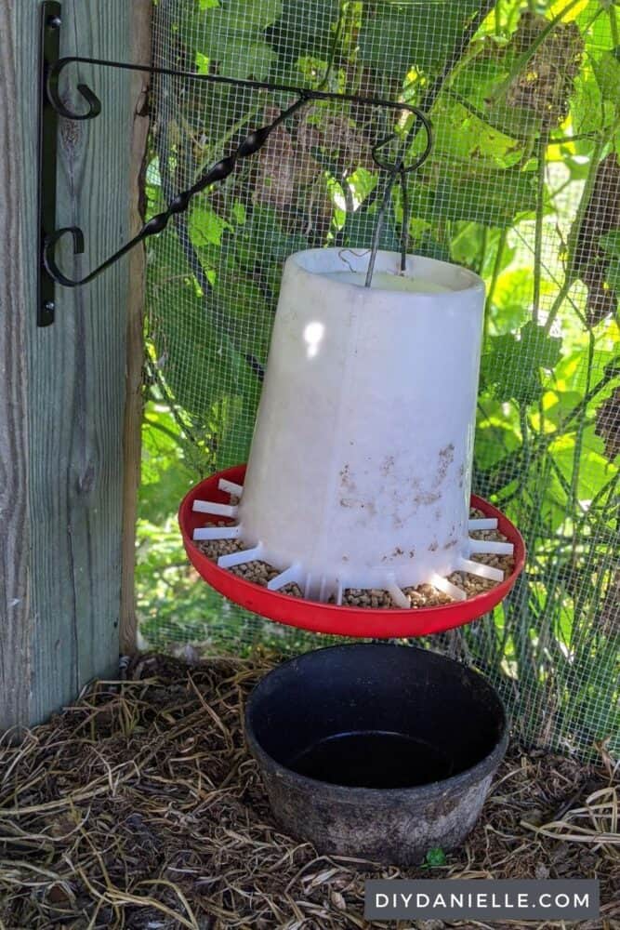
Q1. Say the depth of the chicken feeder @ x=362, y=449. Use m. Round it. Tell me briefly.
A1. 1.3 metres.

Q2. Which one is closer to the lens, the black rubber bowl @ x=375, y=749 or the red plastic feeder tray @ x=337, y=613, in this image? Answer in a sentence.
A2. The red plastic feeder tray is nearer the lens.

Q3. I'm wondering how far the black rubber bowl @ x=375, y=749 is from the red plastic feeder tray @ x=337, y=613. Use m. Round it. Tell me briefly.
A3. Best guess: 0.4 metres.

Q4. Distance from camera: which is greater, the surface at x=376, y=314 or the surface at x=31, y=460? Tell me briefly.
A4. Farther: the surface at x=31, y=460

Q5. Measure how far the chicken feeder @ x=362, y=449 and the surface at x=419, y=559 are from each other. Use m. Round it. Answer in a sentence.
A5. That's roughly 0.1 metres.

Q6. depth of the surface at x=387, y=338
Use m. Round it. Tell me briefly.
A6. Maybe 1.3 metres.

